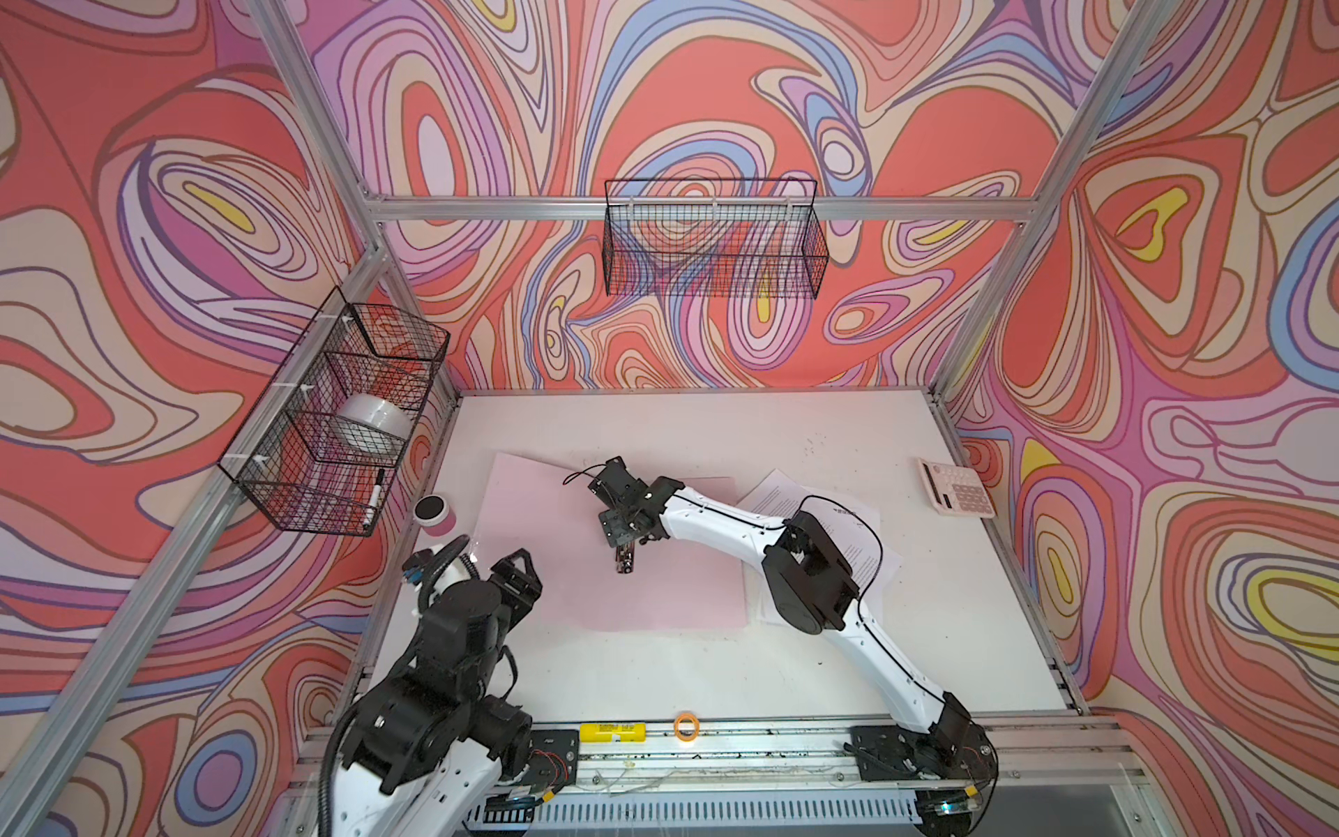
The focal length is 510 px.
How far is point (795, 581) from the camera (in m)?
0.586
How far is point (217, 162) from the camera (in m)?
0.633
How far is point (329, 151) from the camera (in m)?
0.823
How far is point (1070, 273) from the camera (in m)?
0.867
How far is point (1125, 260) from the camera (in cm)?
76.4
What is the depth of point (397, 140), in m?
0.849
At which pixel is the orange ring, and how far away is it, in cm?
(690, 717), 77.8 cm
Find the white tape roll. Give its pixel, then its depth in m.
(374, 413), 0.734 m
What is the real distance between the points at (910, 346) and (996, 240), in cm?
27.2
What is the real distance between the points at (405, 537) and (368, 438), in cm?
38.5
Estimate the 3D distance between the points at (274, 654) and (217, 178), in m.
0.628
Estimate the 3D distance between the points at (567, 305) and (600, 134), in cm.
34.5
